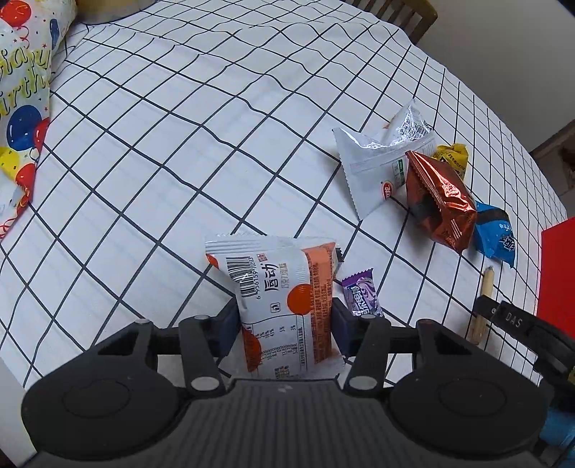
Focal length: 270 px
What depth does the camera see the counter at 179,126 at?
~19.7 cm
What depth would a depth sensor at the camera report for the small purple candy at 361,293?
~17.9 cm
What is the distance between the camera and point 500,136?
~33.9 cm
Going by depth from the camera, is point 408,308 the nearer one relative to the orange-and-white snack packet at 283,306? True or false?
False
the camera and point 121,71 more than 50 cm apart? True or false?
False
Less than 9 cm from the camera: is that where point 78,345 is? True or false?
False
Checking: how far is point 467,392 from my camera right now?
~4.7 cm
